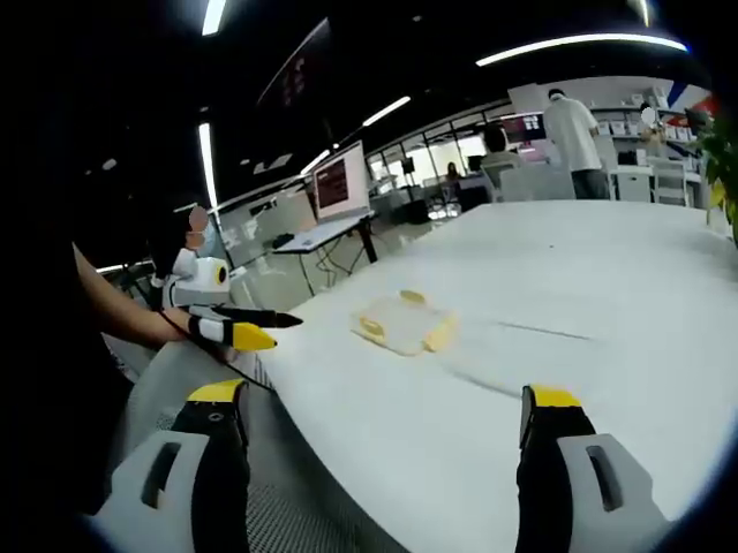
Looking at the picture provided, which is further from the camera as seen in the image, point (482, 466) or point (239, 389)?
point (482, 466)

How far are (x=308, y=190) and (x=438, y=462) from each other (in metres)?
5.33

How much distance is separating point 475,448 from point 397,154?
5.70m

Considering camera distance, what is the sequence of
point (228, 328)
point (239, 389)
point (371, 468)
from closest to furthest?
point (239, 389) < point (371, 468) < point (228, 328)

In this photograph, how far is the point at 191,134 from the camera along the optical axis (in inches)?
79.29

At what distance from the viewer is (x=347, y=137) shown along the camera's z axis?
5007mm

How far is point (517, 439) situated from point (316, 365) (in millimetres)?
305

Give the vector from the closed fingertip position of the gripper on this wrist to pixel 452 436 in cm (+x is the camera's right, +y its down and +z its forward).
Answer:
(5.9, 9.1, 6.1)

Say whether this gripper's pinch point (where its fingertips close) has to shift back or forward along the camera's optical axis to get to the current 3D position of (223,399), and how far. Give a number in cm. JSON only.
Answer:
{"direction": "back", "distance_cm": 4.9}

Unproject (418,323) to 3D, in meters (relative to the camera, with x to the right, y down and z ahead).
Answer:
(0.064, 0.068, 0.380)

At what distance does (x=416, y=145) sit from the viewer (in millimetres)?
4759

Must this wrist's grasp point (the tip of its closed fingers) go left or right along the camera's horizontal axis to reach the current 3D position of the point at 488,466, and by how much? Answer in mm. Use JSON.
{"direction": "right", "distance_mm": 81}

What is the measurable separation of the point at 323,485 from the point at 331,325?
1.077ft

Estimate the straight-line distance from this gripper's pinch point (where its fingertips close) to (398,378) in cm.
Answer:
17.4

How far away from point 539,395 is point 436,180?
5159mm

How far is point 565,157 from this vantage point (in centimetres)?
172.2

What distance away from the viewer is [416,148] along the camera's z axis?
4.73 m

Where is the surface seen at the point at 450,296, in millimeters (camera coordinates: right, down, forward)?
(132, 30, 432)

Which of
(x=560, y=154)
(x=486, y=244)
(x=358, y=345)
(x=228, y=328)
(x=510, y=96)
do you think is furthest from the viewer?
(x=510, y=96)

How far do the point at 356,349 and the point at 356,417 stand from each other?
0.452 feet

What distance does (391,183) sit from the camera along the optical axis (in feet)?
16.44

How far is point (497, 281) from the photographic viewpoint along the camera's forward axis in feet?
1.38

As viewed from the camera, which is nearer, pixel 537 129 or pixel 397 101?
pixel 537 129

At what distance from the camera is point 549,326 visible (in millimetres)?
262

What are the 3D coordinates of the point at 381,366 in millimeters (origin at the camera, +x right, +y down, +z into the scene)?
(5, 118, 318)

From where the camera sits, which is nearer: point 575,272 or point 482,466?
point 482,466

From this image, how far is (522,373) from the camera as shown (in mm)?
220
